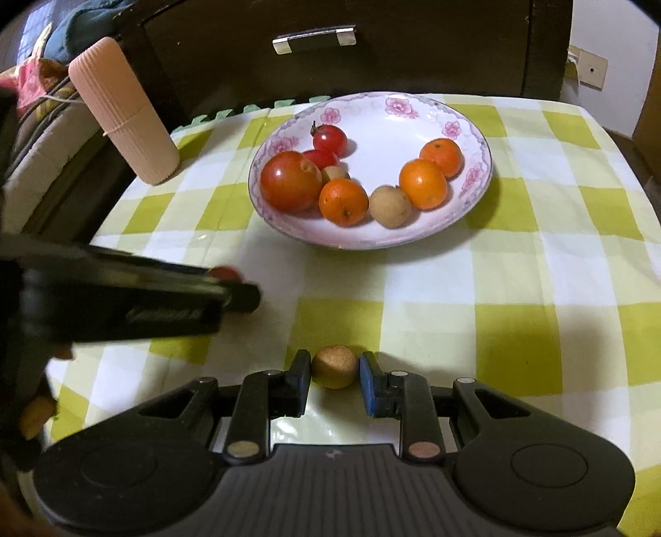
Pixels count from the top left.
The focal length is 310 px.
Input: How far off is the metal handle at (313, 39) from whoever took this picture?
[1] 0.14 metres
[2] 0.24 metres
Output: [2] 0.24 metres
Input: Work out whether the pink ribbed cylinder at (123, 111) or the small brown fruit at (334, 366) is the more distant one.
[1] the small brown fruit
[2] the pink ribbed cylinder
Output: [2] the pink ribbed cylinder
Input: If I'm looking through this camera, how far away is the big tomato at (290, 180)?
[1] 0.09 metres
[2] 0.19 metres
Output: [2] 0.19 metres
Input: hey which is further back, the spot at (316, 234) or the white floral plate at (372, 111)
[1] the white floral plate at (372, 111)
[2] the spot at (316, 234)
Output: [1] the white floral plate at (372, 111)
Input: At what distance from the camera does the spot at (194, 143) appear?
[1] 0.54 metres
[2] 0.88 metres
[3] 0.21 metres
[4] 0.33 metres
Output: [4] 0.33 metres
